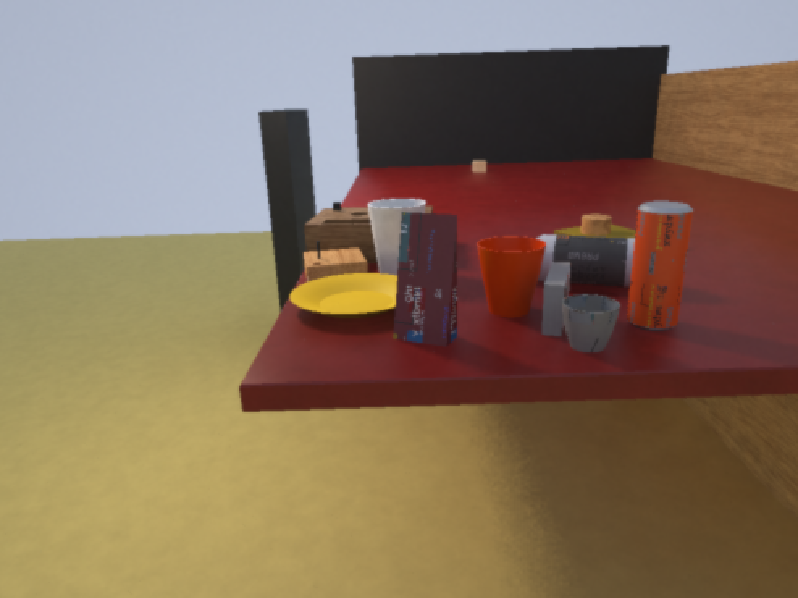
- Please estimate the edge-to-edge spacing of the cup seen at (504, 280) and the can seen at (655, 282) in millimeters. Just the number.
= 95
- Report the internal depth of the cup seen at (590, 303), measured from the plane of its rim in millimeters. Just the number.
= 43
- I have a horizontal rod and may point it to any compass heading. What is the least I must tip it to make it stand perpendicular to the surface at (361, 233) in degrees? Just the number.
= 2
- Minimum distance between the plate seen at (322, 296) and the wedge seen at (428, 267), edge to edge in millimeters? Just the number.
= 26
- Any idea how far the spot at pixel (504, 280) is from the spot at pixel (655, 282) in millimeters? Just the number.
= 159
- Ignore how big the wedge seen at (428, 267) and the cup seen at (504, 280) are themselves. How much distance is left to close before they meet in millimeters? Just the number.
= 65
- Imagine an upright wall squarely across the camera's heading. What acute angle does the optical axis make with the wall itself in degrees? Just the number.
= 71
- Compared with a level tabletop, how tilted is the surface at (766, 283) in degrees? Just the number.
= 0
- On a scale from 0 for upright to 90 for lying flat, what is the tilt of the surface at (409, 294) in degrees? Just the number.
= 13
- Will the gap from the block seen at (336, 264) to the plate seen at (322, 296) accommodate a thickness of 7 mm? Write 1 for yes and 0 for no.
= 1
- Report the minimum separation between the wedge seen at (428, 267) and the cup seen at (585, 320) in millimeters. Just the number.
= 109
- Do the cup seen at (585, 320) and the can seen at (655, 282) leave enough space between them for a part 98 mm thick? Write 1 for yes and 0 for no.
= 0
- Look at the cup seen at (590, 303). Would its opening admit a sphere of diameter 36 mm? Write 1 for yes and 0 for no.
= 1
